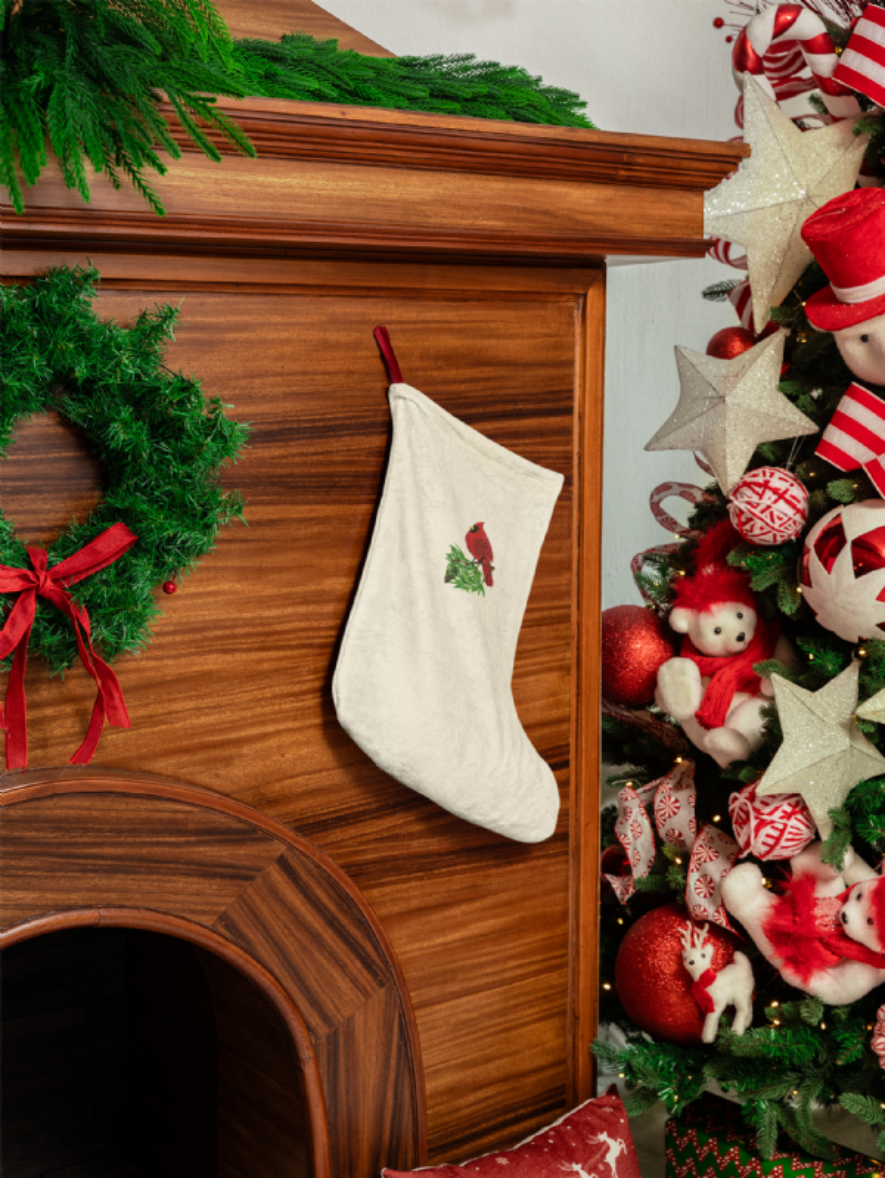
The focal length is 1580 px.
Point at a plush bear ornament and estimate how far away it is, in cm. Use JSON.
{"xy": [720, 656], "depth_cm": 168.5}
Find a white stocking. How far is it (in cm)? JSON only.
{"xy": [447, 628], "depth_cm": 146.1}
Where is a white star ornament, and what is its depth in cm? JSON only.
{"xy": [781, 192], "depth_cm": 163.1}
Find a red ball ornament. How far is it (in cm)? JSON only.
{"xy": [664, 975], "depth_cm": 166.7}
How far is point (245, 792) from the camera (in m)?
1.408
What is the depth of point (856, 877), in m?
1.573
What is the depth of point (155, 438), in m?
1.295
